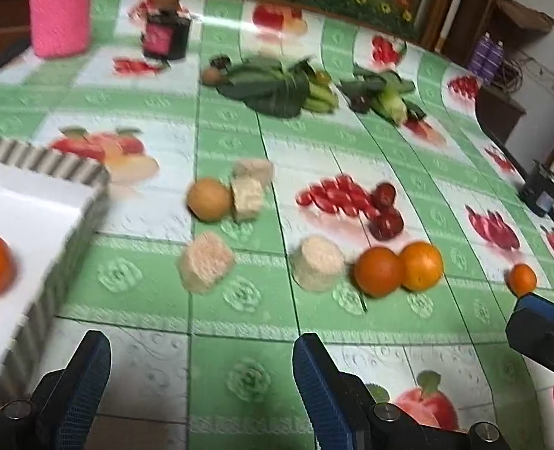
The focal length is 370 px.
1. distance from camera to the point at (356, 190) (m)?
0.308 meters.
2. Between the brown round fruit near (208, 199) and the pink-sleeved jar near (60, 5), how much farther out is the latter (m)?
It's 0.098 meters deeper.
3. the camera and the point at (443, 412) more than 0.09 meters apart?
Yes.
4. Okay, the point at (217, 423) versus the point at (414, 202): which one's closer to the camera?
Should be the point at (217, 423).
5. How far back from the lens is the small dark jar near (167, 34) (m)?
Close to 0.387 meters.
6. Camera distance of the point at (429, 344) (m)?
Estimated at 0.213 meters.
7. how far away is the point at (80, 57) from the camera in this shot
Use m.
I'd estimate 0.375 meters.
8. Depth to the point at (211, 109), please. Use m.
0.339 meters or so.
